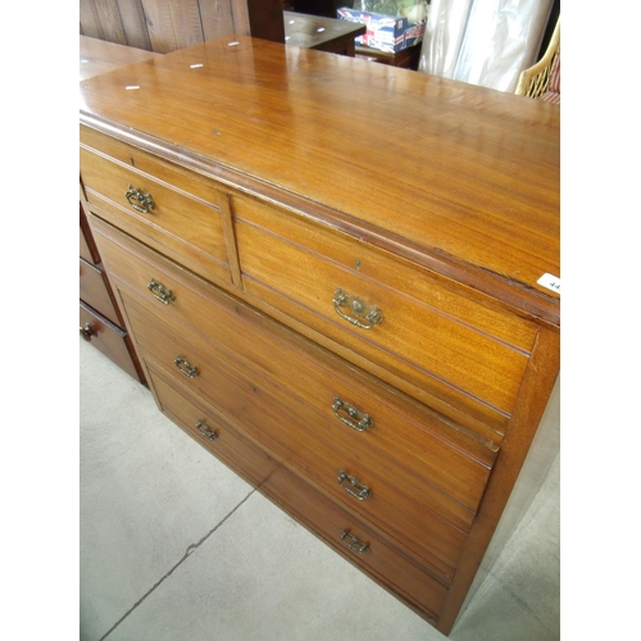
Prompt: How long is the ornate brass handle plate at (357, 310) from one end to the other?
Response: I'd say 9 cm.

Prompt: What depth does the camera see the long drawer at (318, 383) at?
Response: 130 cm or so.

